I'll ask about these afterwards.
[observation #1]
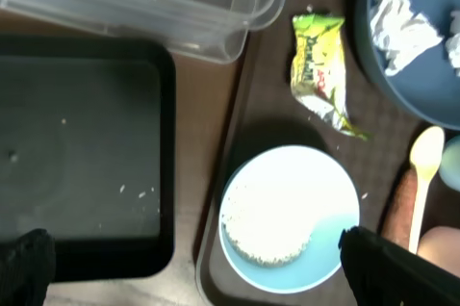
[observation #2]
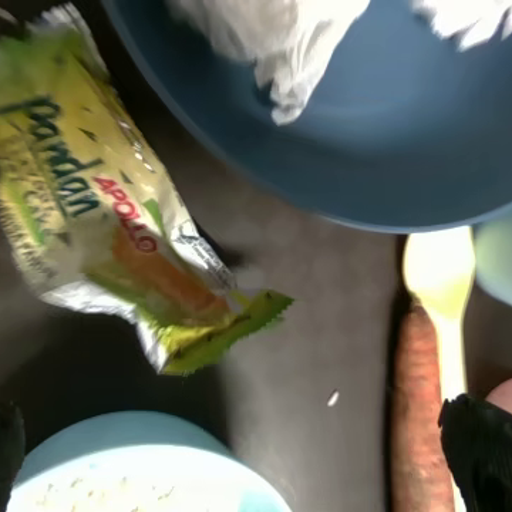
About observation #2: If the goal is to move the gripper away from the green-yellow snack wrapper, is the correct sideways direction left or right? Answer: right
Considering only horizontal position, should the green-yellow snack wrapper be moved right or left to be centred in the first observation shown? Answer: left
